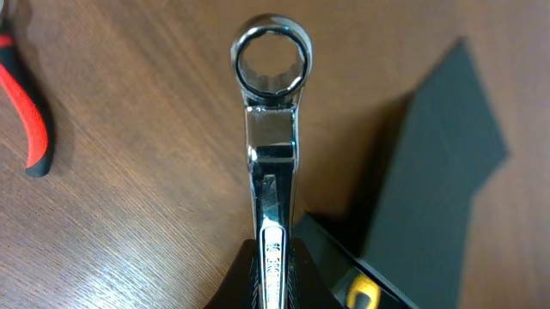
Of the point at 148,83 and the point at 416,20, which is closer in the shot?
the point at 148,83

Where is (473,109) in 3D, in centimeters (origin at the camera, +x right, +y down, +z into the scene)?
(23.6, -5.4, 33.1)

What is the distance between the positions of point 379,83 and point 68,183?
27.2 cm

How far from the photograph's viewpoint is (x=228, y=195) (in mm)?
243

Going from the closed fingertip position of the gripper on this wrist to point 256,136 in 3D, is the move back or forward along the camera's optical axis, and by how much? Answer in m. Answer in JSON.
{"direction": "back", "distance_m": 0.027}

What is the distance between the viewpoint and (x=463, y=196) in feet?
1.191

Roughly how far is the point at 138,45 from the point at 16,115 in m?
0.086

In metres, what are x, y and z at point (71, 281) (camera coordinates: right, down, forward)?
(-0.158, 0.098, 0.214)

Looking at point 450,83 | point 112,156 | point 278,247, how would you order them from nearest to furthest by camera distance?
point 278,247
point 112,156
point 450,83

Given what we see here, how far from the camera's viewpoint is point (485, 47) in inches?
12.18

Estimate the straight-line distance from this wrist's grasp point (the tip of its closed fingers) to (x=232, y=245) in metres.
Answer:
0.176

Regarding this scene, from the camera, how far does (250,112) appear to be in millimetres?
68

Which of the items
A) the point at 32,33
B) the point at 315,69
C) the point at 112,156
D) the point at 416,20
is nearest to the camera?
the point at 32,33

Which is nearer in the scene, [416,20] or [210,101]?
[210,101]

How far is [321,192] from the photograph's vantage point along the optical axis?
280 mm

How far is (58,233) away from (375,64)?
11.63 inches

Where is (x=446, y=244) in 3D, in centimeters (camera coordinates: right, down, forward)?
(19.0, 9.9, 30.7)

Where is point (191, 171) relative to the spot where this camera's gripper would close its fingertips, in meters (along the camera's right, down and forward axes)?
(-0.067, -0.021, 0.129)

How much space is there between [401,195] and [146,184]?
217 millimetres

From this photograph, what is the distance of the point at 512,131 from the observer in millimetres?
375

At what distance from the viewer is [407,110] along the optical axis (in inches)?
11.16

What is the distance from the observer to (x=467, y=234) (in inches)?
13.94

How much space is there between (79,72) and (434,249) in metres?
0.345

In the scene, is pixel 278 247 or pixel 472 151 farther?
pixel 472 151

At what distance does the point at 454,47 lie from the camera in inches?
11.51

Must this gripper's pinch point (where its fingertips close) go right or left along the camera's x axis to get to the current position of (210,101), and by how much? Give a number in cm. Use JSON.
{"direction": "left", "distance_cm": 4.9}
